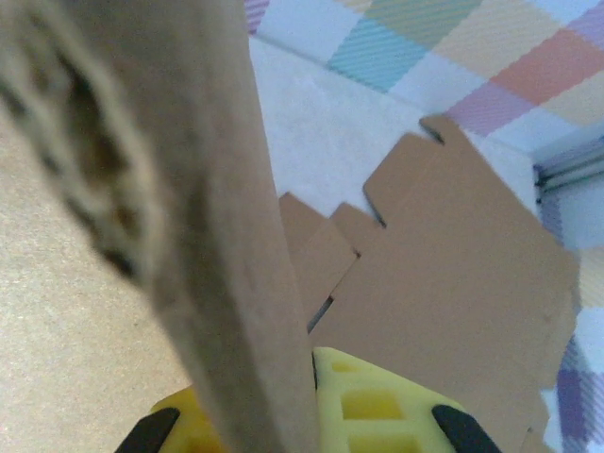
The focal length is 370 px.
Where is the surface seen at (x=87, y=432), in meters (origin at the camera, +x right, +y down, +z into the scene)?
(-0.148, 0.144, 0.258)

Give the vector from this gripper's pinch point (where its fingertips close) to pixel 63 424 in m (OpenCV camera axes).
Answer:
(-0.163, 0.101, 0.161)

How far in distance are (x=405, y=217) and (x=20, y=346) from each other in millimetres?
373

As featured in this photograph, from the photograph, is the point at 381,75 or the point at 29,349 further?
the point at 381,75

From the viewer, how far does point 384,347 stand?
37.7 centimetres

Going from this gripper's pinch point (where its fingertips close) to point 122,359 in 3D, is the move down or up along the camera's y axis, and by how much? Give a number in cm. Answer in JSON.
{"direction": "down", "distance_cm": 6.3}

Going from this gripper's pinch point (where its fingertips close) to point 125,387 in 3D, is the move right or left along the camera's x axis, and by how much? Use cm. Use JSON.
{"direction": "left", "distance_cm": 12.8}

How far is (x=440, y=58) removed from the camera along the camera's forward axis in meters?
0.409

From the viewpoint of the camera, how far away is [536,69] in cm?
40.9

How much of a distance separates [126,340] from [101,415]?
0.054m

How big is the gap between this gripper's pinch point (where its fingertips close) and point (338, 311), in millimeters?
278

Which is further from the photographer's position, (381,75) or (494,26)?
(381,75)

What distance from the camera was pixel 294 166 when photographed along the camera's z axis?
38.4 centimetres

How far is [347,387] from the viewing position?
0.232 feet

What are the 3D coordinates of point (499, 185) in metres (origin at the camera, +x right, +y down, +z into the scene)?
(0.280, -0.059, 0.510)

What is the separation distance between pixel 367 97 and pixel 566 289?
390 millimetres

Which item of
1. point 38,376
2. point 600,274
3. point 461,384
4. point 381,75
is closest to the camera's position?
point 38,376

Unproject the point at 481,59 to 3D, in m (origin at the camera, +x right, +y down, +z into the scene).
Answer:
(0.203, -0.185, 0.405)

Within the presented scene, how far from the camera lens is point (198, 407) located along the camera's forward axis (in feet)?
0.211

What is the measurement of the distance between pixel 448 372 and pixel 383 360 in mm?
88

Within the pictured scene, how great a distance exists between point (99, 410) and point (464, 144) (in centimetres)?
49.7

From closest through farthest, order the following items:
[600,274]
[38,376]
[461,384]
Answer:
[38,376] < [461,384] < [600,274]

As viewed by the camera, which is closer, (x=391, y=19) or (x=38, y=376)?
(x=38, y=376)

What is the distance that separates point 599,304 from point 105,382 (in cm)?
61.8

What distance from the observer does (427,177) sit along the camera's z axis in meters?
0.452

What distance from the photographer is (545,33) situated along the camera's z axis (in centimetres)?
36.7

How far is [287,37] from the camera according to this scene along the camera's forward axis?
0.402 meters
